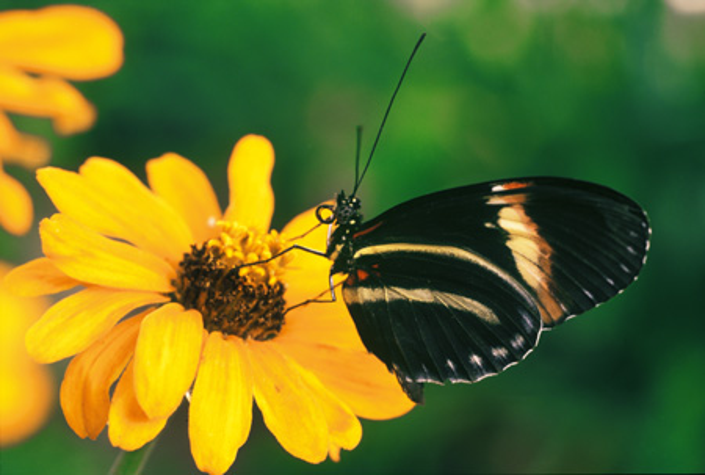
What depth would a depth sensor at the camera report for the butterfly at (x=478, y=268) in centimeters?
15.5 cm
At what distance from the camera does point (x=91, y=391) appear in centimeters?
12.2 cm
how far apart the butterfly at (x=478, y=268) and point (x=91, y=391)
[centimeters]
5.3 cm
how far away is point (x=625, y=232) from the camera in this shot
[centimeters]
14.8 cm
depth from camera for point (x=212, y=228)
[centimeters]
15.2 cm
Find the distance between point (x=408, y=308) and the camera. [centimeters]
15.4 cm
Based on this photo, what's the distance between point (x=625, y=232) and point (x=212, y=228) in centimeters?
4.9 cm
